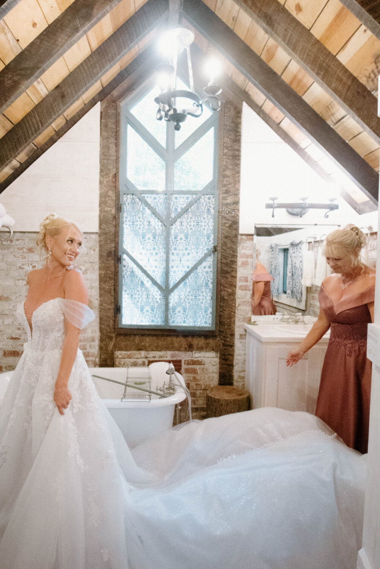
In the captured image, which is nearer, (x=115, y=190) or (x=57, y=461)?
(x=57, y=461)

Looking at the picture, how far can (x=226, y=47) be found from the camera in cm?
268

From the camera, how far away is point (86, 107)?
10.9 ft

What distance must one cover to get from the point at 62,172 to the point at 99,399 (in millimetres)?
2415

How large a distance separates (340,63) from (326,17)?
0.25 meters

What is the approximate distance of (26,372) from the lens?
189 centimetres

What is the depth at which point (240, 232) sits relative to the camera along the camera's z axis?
3581 millimetres

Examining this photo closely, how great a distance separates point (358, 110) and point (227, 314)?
207 centimetres

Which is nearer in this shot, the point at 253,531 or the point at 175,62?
the point at 253,531

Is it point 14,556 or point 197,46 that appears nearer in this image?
point 14,556

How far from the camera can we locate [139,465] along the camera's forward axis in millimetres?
2341

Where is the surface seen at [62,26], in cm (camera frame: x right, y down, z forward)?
(-77, -155, 207)

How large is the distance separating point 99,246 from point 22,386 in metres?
1.87

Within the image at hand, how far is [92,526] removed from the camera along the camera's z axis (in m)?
1.59

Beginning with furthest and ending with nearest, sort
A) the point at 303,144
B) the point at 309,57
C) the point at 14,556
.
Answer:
1. the point at 303,144
2. the point at 309,57
3. the point at 14,556

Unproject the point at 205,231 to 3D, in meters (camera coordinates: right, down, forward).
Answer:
(0.15, -0.53, 3.60)

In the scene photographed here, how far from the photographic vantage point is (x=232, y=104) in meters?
3.51

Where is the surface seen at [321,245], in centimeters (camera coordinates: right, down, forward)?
(118, -36, 330)

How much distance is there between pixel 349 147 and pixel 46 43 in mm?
2110

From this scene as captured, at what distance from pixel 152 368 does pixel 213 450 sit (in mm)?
1216

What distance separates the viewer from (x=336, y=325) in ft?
7.78

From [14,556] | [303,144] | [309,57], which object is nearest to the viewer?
[14,556]

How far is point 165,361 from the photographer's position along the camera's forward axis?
141 inches
